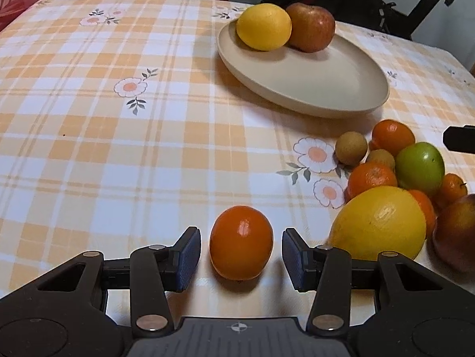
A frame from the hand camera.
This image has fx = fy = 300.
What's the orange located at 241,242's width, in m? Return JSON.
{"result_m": 0.032}

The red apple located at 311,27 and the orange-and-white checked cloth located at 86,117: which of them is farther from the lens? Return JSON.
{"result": "red apple"}

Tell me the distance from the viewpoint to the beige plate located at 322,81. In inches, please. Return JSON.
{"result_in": 12.4}

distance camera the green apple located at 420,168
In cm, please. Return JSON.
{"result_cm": 20.8}

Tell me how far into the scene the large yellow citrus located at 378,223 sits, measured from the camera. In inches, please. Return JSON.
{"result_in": 5.7}

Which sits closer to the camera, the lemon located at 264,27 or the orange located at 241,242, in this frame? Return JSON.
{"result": "orange"}

